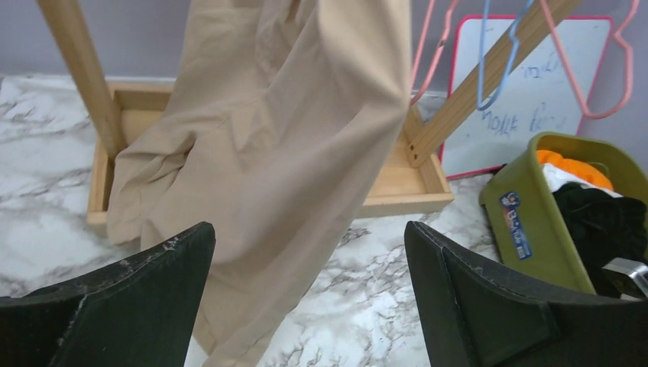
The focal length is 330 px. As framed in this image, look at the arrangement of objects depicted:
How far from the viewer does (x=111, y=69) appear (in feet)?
1.877

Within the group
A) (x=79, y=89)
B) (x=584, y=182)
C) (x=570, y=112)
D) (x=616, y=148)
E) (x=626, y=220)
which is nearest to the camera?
(x=79, y=89)

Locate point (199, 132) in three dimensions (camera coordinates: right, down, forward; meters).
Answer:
(-0.157, -0.067, 0.406)

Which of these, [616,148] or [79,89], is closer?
[79,89]

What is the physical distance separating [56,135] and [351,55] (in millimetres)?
536

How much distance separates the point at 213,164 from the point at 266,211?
0.170m

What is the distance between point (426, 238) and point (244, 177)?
0.920 feet

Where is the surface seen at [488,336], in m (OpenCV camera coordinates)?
(0.037, 0.035, 0.076)

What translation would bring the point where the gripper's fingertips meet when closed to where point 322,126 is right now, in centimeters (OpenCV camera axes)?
(0.4, -6.1, 8.3)

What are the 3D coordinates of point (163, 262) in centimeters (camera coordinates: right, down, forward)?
(-5.0, 2.3, 10.0)

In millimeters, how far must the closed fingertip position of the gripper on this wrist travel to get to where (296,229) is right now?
109

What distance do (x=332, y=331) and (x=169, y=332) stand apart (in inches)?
16.37

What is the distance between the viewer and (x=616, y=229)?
0.510m

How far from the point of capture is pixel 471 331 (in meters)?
0.085

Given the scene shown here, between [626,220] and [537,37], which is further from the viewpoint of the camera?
[626,220]

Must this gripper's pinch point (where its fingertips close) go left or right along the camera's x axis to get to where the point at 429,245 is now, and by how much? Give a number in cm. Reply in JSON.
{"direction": "right", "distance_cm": 4.3}

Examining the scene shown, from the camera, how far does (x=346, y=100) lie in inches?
7.53

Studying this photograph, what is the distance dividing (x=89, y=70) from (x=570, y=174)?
73.5 centimetres

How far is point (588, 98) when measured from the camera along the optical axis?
0.759 metres

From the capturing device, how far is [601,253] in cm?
50.5

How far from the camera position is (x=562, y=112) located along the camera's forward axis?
737mm

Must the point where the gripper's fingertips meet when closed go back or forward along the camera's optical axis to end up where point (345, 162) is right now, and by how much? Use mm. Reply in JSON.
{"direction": "forward", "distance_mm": 44}

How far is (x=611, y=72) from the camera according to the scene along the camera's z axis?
2.403 feet

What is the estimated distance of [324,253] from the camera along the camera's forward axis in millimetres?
240

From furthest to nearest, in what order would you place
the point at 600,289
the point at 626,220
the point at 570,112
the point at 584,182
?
the point at 570,112, the point at 584,182, the point at 626,220, the point at 600,289

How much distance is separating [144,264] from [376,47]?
0.460 feet
